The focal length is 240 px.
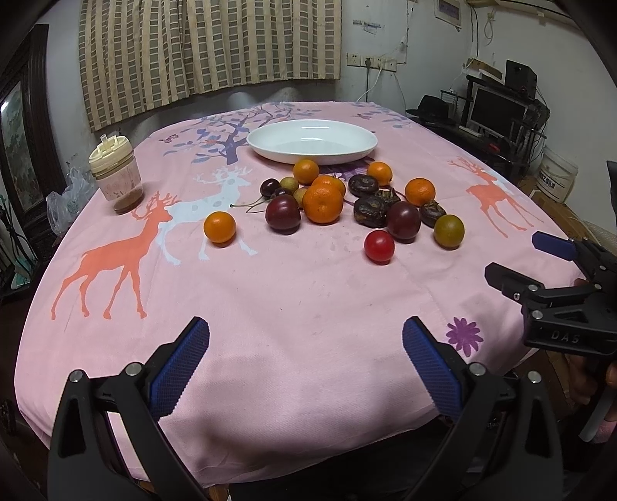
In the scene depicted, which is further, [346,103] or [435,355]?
[346,103]

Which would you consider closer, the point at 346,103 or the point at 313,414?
the point at 313,414

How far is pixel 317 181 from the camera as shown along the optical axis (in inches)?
11.24

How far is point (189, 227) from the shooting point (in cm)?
27.4

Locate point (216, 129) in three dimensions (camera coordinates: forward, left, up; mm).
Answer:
(582, 254, 358)

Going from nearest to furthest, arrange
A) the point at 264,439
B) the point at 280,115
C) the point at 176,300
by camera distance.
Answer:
the point at 264,439 < the point at 176,300 < the point at 280,115

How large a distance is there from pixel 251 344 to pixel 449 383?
0.134m

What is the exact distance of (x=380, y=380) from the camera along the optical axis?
133 millimetres

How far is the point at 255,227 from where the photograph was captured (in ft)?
0.888

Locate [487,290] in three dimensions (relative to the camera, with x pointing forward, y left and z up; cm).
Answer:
(17.7, -17.5, -3.5)

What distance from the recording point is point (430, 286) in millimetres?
188

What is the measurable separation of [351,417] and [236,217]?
0.247 m

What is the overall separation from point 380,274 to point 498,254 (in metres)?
0.171

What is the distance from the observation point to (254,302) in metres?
0.195

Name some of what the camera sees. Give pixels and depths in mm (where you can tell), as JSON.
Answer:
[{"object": "red tomato", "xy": [379, 247], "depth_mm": 216}, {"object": "empty white oval plate", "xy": [312, 152]}, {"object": "lone orange", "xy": [219, 226], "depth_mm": 237}, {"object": "lidded cup", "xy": [116, 174], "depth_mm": 266}]

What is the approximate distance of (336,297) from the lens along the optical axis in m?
0.197

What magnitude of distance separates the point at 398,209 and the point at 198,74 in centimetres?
112.2

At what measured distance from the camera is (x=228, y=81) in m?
0.892
